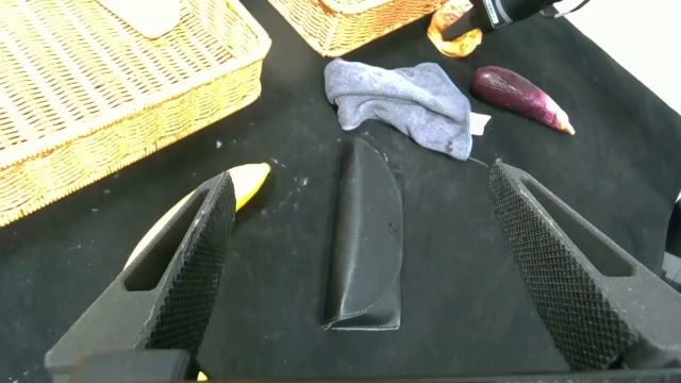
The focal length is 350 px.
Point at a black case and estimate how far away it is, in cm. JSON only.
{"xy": [366, 239], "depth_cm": 29.5}
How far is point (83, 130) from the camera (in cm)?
23.4
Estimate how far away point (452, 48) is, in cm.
49.2
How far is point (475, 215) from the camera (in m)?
0.385
